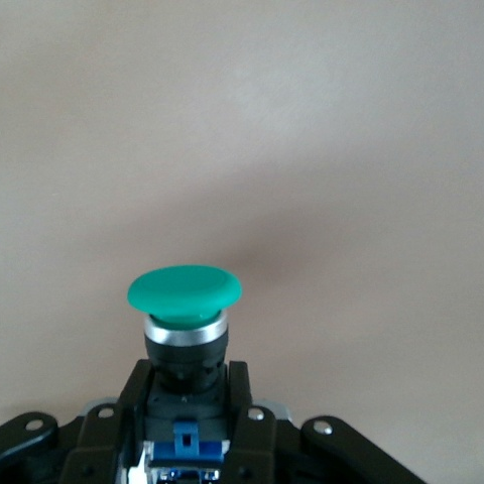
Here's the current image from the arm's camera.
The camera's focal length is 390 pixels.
sensor-to-green button at <184, 296> distance: 5 inches
